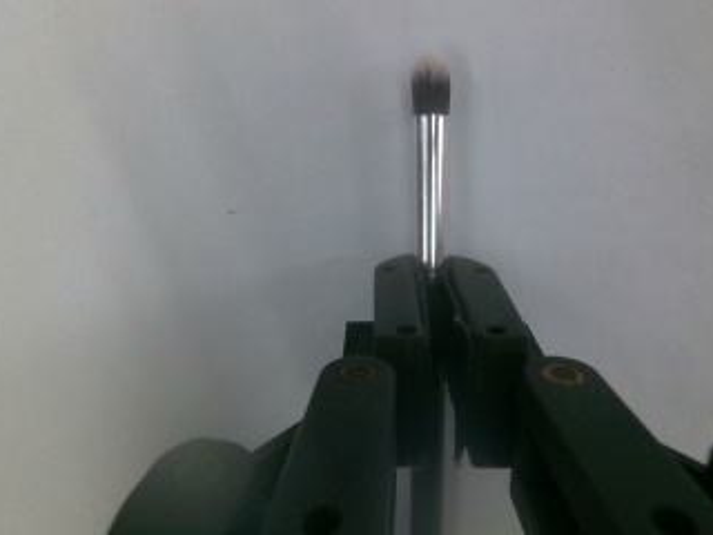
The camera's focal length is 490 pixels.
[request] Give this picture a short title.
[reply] Brush in Robotic Gripper
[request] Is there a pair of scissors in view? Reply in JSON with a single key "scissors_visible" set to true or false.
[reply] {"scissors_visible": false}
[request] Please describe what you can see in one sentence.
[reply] My dark gripper is holding a small brush with a silver metal section and dark, light-tipped bristles over a plain pale surface.
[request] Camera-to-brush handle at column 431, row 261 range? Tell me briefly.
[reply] 10 centimetres.
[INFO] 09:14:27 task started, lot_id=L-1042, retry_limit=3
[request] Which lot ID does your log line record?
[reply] The log line records lot ID L-1042.
